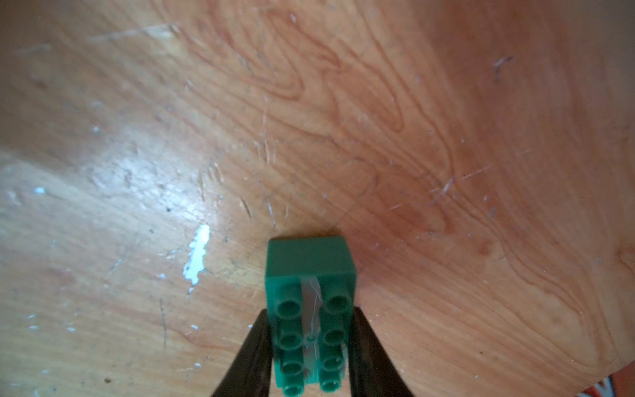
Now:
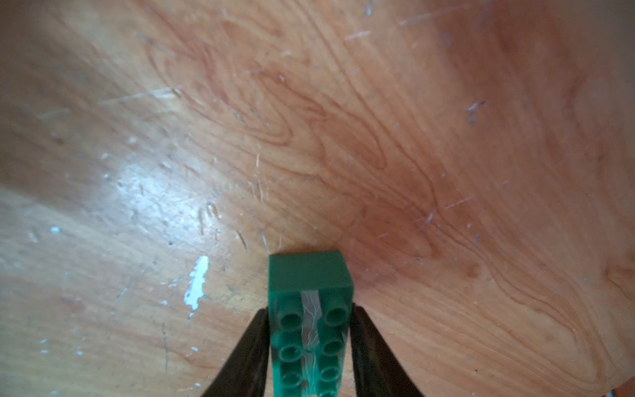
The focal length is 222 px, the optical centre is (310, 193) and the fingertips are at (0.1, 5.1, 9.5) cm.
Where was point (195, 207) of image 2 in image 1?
[195, 169]
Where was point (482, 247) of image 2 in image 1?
[497, 222]
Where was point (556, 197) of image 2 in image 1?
[577, 169]
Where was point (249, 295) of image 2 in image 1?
[253, 270]
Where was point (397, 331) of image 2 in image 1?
[404, 311]
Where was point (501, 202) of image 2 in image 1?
[520, 173]
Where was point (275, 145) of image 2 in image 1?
[284, 99]
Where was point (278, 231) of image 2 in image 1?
[286, 199]
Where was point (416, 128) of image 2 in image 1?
[437, 85]
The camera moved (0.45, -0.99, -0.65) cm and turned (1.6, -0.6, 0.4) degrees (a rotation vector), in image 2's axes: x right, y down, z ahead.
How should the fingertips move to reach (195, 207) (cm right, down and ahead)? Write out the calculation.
Same point in image 1: (195, 169)
Lens distortion: small, but non-square pixels can throw off triangulation
Depth by eye ≈ 8.1 cm
Right of the camera = (x − centre x) × depth / focal length = (195 − 310) × 8.1 / 222 = -4.2 cm
Down from the camera = (y − centre y) × depth / focal length = (207 − 193) × 8.1 / 222 = 0.5 cm
From the fingertips = (right, down, depth) − fingertips = (-4.2, 0.5, 8.1) − (0.1, 5.1, 9.5) = (-4.3, -4.6, -1.4) cm
Would the fingertips close on that exact spot? no
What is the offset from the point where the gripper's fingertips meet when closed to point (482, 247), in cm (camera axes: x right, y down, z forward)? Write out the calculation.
Same point in image 1: (497, 222)
Lens distortion: small
Without the rotation = (497, 222) rotated by (-1.6, 0.6, -0.4) degrees = (502, 227)
Parallax in x = 502 − 482 = 20 px
Pixels from centre = 502 − 310 = 192 px
Depth = (focal length × move right − pixels from centre × move ahead) / parallax = (222 × 0.45 − 192 × (-0.65)) / 20 = (99.9 − (-124.8)) / 20 = 224.7 / 20 = 11.2 cm
Right of the camera ≈ 8.7 cm
Down from the camera ≈ 2.5 cm
From the fingertips = (right, down, depth) − fingertips = (8.7, 2.5, 11.2) − (0.1, 5.1, 9.5) = (8.6, -2.6, 1.7) cm
Would the fingertips close on that exact spot? no
